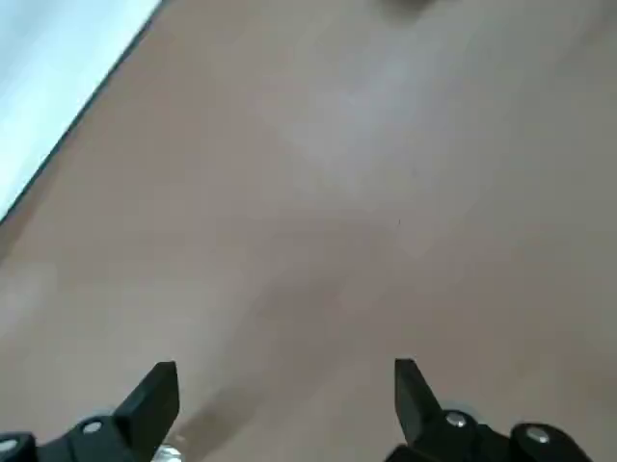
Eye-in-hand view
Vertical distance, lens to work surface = 492mm
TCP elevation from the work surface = 346mm
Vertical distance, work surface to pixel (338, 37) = 0mm
